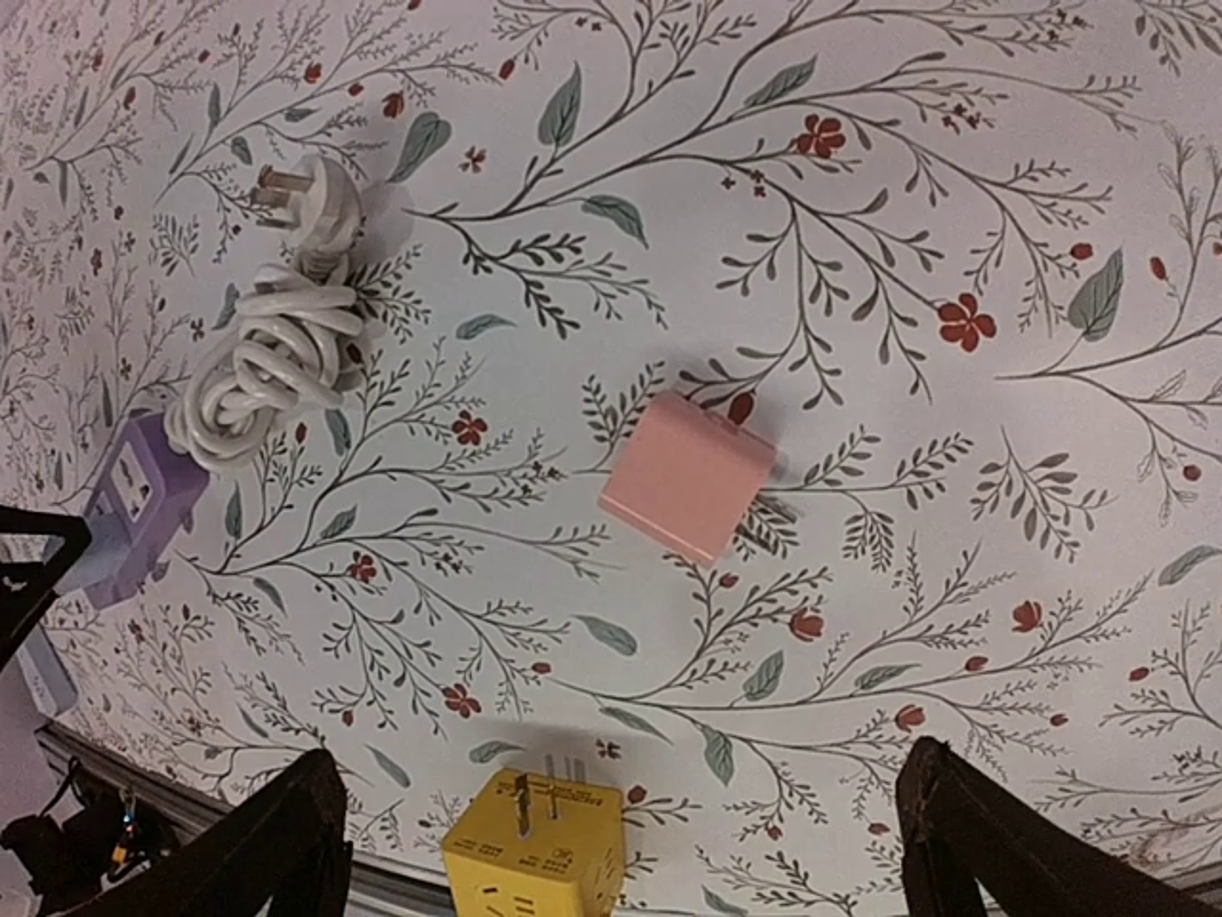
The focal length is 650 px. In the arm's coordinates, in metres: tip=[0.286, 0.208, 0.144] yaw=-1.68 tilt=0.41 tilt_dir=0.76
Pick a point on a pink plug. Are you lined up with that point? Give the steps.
Pink plug: at (684, 482)
Going straight down, the gripper lands at: (742, 541)
Error right in the picture ≈ -0.014 m
Error up in the picture ≈ 0.026 m
Picture right, in the arm's axes = (cos(yaw), sin(yaw)) = (cos(-1.68), sin(-1.68)) = (-0.109, -0.994)
Picture up, in the arm's axes = (-sin(yaw), cos(yaw)) = (0.994, -0.109)
Move = error right × picture right + error up × picture up = -0.014 × (-0.109, -0.994) + 0.026 × (0.994, -0.109) = (0.027, 0.011) m
New position = tip + move = (0.286, 0.208) + (0.027, 0.011) = (0.313, 0.219) m
Length of the move = √(0.027² + 0.011²) = 0.029 m
Lined up (within 0.02 m)? 0.029 ≥ 0.02, so no
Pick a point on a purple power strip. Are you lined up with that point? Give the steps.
Purple power strip: at (149, 486)
Going straight down, the gripper lands at: (742, 541)
Error right in the picture ≈ -0.284 m
Error up in the picture ≈ 0.011 m
Picture right, in the arm's axes = (cos(yaw), sin(yaw)) = (cos(-1.68), sin(-1.68)) = (-0.109, -0.994)
Picture up, in the arm's axes = (-sin(yaw), cos(yaw)) = (0.994, -0.109)
Move = error right × picture right + error up × picture up = -0.284 × (-0.109, -0.994) + 0.011 × (0.994, -0.109) = (0.042, 0.281) m
New position = tip + move = (0.286, 0.208) + (0.042, 0.281) = (0.328, 0.489) m
Length of the move = √(0.042² + 0.281²) = 0.284 m
Lined up (within 0.02 m)? 0.284 ≥ 0.02, so no
